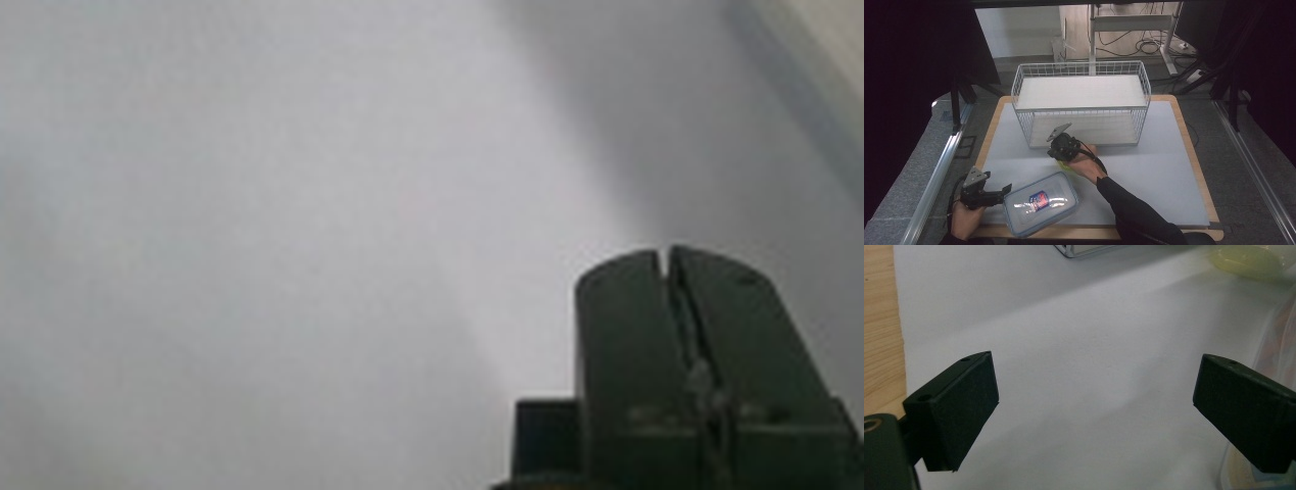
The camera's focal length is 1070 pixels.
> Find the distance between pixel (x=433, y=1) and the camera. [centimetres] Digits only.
21.0
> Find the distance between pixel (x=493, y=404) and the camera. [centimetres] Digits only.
16.8
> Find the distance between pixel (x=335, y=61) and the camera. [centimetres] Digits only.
20.6
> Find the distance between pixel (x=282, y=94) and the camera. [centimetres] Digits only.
20.4
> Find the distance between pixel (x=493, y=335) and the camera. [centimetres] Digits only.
17.4
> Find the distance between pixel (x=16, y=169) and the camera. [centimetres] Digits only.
20.4
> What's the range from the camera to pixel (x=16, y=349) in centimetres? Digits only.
18.5
